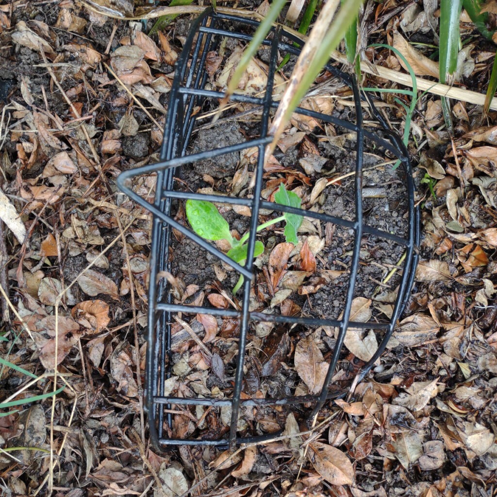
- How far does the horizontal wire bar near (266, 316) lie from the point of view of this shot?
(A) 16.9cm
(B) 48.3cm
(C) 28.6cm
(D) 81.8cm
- B
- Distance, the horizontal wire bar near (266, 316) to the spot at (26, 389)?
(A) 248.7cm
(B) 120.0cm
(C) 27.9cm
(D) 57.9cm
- C
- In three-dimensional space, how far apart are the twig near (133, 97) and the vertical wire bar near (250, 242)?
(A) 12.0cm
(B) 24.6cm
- B
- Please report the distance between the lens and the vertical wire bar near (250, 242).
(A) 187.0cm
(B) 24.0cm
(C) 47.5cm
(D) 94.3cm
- C
